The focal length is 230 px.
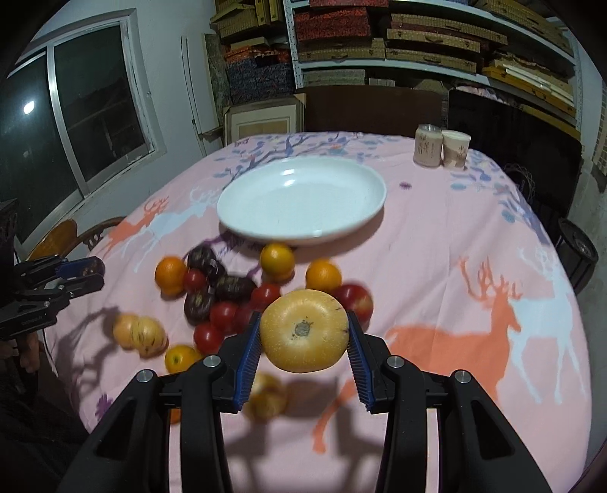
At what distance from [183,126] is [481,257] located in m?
1.723

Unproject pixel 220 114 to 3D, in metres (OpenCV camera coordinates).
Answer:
(-0.650, -1.107, 1.458)

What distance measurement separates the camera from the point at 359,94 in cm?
110.0

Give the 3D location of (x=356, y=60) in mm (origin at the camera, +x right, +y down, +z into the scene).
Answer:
(295, -1152, 968)

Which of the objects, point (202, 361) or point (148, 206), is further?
point (148, 206)

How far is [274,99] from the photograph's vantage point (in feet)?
4.217

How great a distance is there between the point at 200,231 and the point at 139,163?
125.2 cm

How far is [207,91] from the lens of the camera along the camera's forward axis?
50.26 inches

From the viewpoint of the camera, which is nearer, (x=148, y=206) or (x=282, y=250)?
(x=282, y=250)

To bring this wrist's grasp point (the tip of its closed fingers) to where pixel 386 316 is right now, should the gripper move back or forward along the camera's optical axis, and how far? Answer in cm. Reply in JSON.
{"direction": "forward", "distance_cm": 7.6}

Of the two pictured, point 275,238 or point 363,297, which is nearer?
point 363,297

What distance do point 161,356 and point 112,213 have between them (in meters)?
1.300

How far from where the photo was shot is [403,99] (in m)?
1.013

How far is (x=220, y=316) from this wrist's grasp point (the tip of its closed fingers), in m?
0.109

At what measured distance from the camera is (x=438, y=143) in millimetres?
406

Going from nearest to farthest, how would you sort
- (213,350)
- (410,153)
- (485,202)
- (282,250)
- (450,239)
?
(213,350) → (282,250) → (450,239) → (485,202) → (410,153)

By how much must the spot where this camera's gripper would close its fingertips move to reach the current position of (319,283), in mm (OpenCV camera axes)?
(12, -13, 90)

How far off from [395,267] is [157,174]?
1.535m

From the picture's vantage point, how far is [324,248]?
0.287 metres

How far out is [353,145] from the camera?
56.4cm

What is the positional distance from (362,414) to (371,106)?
1.442 metres

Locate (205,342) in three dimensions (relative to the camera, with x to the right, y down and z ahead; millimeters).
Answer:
(-88, 74, 183)

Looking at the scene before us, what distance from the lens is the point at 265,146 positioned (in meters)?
0.625

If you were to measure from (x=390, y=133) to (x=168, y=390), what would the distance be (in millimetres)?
1466

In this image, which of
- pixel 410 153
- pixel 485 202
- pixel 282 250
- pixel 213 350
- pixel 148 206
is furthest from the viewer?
pixel 410 153

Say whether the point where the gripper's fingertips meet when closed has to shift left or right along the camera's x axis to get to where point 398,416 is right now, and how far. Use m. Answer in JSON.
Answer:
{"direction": "right", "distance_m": 0.024}

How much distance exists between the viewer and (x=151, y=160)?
115.0 centimetres
